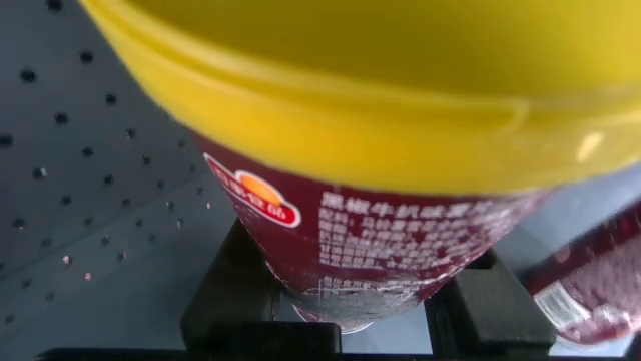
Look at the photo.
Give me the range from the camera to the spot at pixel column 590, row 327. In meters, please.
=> The camera is 0.216 meters from the spot at pixel column 590, row 327.
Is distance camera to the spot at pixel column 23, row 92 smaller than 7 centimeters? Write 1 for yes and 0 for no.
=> 0
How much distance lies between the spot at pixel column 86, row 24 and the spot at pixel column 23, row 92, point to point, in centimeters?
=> Somewhere around 4.3 centimeters.
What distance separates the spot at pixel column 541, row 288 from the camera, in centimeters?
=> Roughly 24.2 centimeters.
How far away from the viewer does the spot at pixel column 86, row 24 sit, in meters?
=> Depth: 0.151 meters.
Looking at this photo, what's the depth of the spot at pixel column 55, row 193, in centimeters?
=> Close to 18.8 centimeters.
